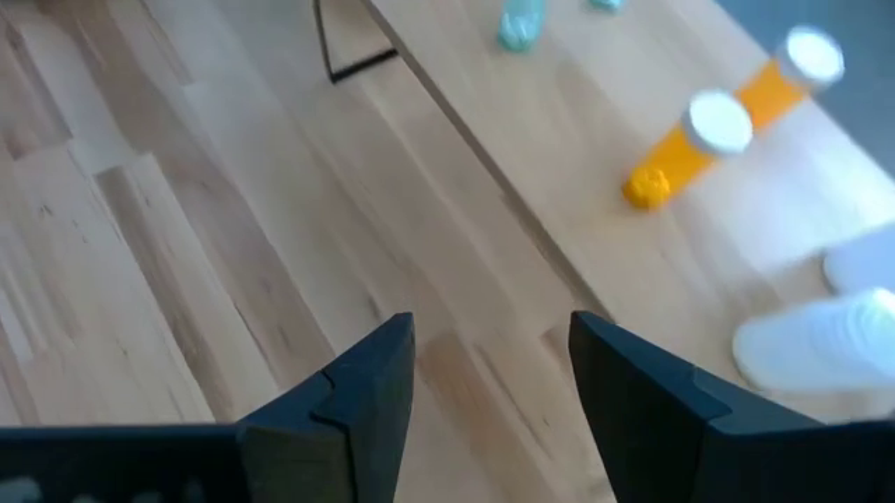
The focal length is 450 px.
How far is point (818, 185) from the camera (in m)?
0.250
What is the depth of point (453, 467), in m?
0.314
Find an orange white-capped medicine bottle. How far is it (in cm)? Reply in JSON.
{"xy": [709, 134], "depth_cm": 17.7}
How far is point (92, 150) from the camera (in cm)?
35.6
